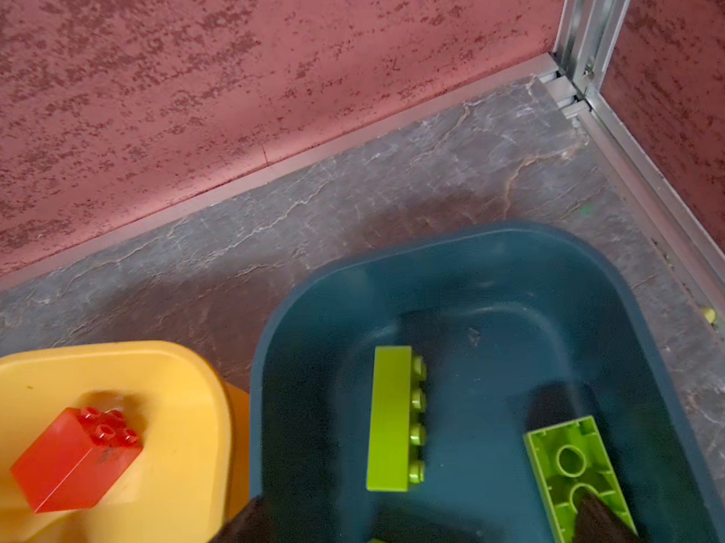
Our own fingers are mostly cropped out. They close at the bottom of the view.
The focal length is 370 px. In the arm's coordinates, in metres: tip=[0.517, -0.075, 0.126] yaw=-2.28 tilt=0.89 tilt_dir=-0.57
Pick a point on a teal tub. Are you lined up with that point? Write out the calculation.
Teal tub: pixel (296, 344)
Spot straight below the gripper: (446, 501)
Error right in the image ≈ -0.067 m
Error up in the image ≈ 0.067 m
Image right, in the arm's axes = (cos(yaw), sin(yaw)) = (cos(-2.28), sin(-2.28)) = (-0.651, -0.759)
Image up, in the arm's axes = (-sin(yaw), cos(yaw)) = (0.759, -0.651)
Move = error right · image right + error up · image up = -0.067 · (-0.651, -0.759) + 0.067 · (0.759, -0.651) = (0.094, 0.007) m
Target = tip + move = (0.517, -0.075) + (0.094, 0.007) = (0.611, -0.068) m
Distance to move = √(0.094² + 0.007²) = 0.094 m
Lined up (within 0.02 m)? 0.094 ≥ 0.02, so no
